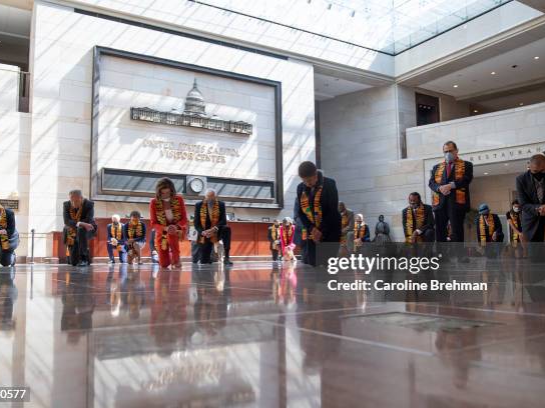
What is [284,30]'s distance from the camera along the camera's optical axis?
20377mm

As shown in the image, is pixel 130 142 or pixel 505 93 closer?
pixel 130 142

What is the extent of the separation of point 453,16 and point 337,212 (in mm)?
17842

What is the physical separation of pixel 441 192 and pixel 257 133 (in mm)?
13873

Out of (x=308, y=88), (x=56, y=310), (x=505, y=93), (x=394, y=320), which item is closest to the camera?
(x=394, y=320)

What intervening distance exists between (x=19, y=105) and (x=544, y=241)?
15500 mm

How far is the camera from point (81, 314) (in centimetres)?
204

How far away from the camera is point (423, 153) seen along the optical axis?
2162 centimetres

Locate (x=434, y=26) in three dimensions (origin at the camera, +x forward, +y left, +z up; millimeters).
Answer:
(20863, -6833, 7516)

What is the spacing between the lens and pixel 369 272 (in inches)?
207

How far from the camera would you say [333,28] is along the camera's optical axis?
2146 cm

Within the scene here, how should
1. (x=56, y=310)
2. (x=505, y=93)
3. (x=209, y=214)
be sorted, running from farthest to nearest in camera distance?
(x=505, y=93), (x=209, y=214), (x=56, y=310)

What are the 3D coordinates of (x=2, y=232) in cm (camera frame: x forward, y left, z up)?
(970, 543, -57)

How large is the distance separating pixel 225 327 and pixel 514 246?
10870 millimetres

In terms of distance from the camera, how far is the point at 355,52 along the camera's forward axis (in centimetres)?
2183

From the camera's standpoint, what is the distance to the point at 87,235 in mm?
9104

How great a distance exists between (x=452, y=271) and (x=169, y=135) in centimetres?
1405

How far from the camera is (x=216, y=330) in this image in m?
1.56

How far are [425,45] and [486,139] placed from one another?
518 cm

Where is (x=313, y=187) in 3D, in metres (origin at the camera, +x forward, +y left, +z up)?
(5.55, -0.46, 0.19)

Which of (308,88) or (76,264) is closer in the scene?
(76,264)

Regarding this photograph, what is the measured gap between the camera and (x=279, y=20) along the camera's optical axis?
66.2ft
